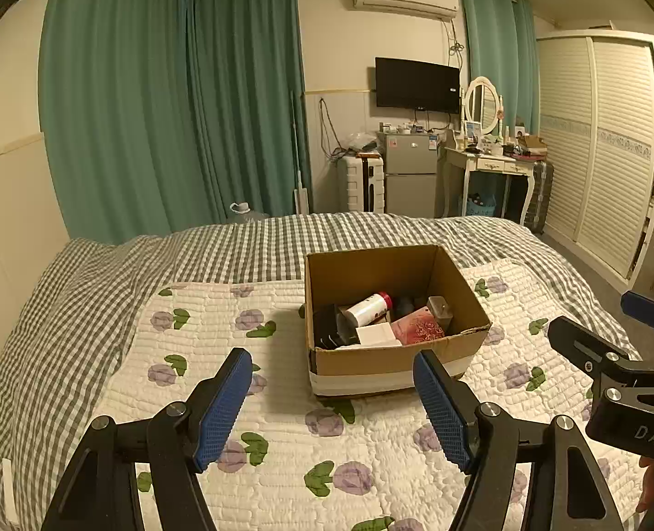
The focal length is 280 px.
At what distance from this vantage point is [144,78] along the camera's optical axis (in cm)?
112.5

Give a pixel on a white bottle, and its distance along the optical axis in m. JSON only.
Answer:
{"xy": [368, 308], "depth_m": 0.425}

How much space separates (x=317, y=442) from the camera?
0.915ft

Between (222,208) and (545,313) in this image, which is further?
(222,208)

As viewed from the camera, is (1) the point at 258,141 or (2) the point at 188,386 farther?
(1) the point at 258,141

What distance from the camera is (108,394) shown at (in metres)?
0.283

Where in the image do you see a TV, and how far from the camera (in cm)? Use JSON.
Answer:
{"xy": [418, 84], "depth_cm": 184.4}

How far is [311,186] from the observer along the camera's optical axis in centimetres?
234.0

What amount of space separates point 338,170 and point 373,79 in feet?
2.752

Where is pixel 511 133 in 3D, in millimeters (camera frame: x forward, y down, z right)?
(1986, -1242, 1681)

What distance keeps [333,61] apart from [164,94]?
4.231ft

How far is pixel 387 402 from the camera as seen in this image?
1.072ft

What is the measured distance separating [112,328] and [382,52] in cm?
242.0

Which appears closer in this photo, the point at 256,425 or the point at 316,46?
the point at 256,425

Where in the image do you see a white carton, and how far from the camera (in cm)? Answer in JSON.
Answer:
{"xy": [375, 336], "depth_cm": 38.9}

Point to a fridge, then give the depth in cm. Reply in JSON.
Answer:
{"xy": [411, 178], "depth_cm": 194.7}

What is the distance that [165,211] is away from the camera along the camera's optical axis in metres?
1.522

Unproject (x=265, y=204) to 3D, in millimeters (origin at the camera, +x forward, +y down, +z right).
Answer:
(2412, -537, -540)

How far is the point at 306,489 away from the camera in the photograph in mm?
221

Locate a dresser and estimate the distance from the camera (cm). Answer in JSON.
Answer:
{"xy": [498, 164], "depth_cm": 179.0}

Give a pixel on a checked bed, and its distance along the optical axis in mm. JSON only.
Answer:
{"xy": [90, 297], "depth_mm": 432}

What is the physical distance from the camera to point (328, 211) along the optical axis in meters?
2.455

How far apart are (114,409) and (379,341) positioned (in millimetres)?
397
